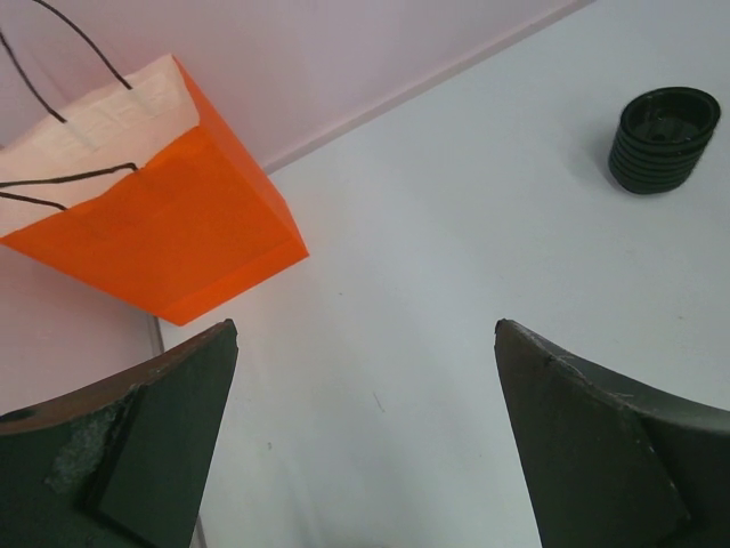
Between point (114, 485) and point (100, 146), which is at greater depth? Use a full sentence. Of point (114, 485) and point (100, 146), the more distant from the viewpoint is point (100, 146).
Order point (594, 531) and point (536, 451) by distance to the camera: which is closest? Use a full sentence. When point (594, 531) and point (536, 451) are compared by distance to the camera, the closer is point (594, 531).
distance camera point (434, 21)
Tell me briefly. Along the camera's viewing axis, point (434, 21) is 614mm out.
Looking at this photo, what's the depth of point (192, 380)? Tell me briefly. Point (192, 380) appears at a camera distance of 112mm.
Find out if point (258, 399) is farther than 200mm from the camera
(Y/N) Y
